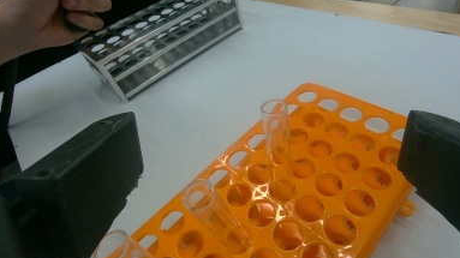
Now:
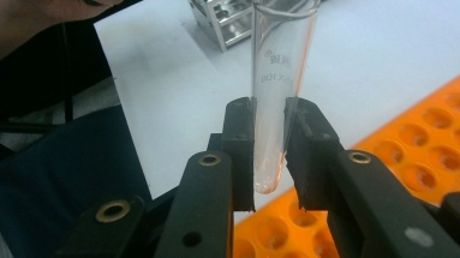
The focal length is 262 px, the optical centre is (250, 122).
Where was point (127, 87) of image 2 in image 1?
[29, 152]
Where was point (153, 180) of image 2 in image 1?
hidden
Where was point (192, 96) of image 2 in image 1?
hidden
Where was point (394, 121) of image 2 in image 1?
[246, 134]
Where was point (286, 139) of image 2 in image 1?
hidden
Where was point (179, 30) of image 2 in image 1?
[84, 90]
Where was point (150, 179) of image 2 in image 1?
hidden
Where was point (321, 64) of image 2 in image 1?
[209, 99]
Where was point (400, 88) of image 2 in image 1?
hidden
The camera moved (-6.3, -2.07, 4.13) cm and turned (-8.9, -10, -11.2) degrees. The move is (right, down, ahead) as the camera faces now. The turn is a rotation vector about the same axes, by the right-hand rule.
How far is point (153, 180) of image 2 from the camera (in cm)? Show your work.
Same point in image 1: hidden, so can't triangulate
Depth by eye ≈ 25.0 cm
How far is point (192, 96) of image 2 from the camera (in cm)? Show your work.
Same point in image 1: hidden, so can't triangulate
Depth by eye ≈ 31.1 cm
